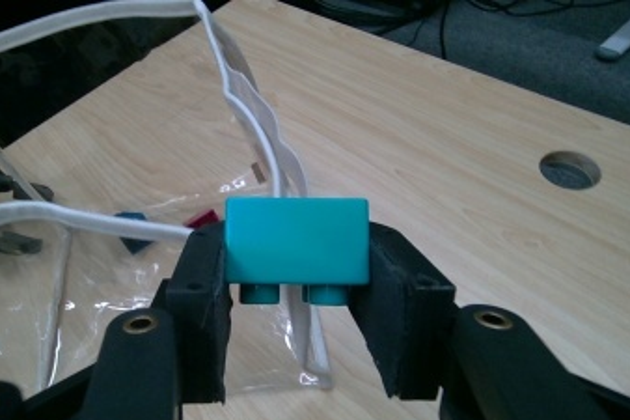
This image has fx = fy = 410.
1. Need the teal block at <297, 238>'s length. Tell me briefly.
From one end to the other, the teal block at <297, 238> is roughly 0.032 m.
2. gripper aperture needed for the teal block at <297, 238>? Tell me briefly.
Measured across, the teal block at <297, 238> comes to 0.019 m.
3. The teal block at <297, 238> — depth? Tell me briefly.
From where the picture was taken, the teal block at <297, 238> is about 0.091 m away.
